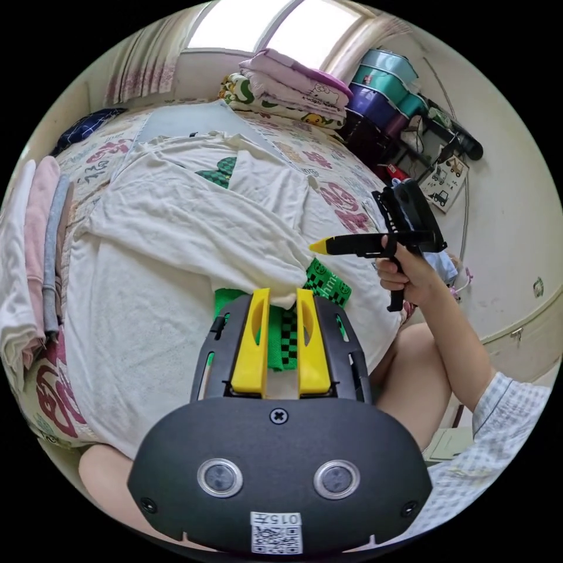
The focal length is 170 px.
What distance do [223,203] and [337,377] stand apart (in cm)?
33.1

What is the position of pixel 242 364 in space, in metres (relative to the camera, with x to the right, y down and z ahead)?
(-0.018, 0.036, 0.070)

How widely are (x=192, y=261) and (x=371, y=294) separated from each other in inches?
14.75

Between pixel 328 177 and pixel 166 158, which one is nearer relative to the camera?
pixel 166 158

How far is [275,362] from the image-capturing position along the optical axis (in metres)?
0.20

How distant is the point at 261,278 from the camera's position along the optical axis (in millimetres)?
234

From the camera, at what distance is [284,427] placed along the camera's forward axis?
4.3cm

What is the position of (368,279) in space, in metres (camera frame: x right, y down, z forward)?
(0.213, -0.018, 0.375)

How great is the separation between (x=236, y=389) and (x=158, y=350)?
0.18 metres

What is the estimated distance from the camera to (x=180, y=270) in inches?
8.66

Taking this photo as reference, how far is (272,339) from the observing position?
8.30 inches

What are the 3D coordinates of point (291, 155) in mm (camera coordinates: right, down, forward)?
(38, -559, 573)

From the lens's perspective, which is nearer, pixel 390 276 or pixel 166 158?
pixel 390 276

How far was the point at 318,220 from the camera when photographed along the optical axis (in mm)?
391

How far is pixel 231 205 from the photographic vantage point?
28.9 cm

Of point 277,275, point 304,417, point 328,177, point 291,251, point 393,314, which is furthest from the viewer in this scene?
point 328,177

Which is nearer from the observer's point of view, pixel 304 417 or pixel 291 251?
pixel 304 417

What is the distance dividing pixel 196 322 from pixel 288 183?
15.81 inches

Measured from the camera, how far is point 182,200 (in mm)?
261

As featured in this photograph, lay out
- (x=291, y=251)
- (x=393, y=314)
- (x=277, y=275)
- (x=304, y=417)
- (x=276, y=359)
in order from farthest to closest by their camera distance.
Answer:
(x=393, y=314), (x=291, y=251), (x=277, y=275), (x=276, y=359), (x=304, y=417)

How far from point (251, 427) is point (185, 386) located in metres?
0.18

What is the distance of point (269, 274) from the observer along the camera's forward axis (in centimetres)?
23.5

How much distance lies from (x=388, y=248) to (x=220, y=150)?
0.54 m
